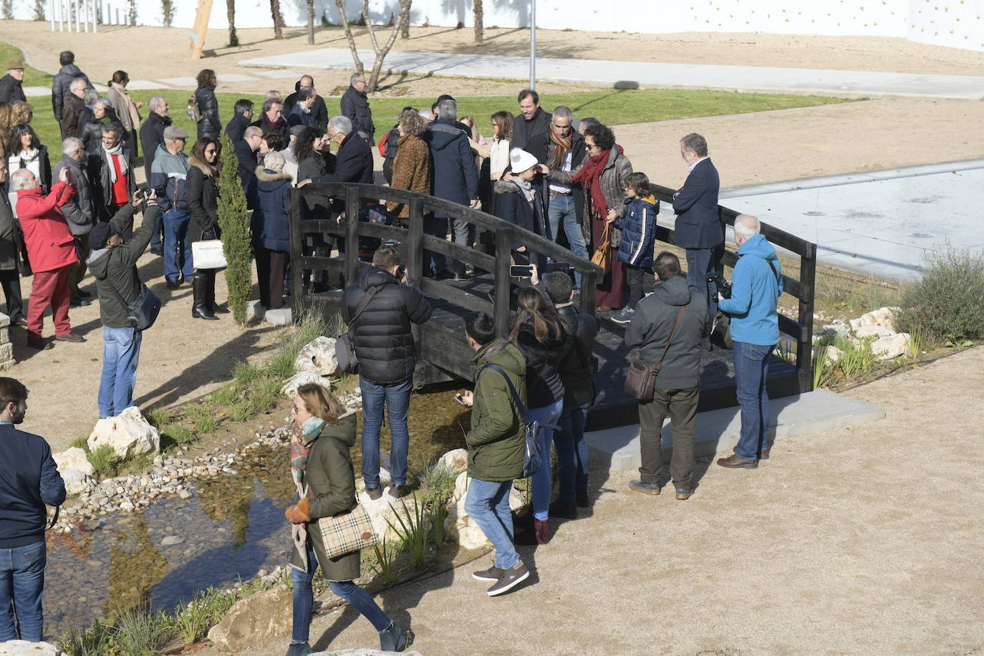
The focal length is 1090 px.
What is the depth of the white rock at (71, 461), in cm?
828.1
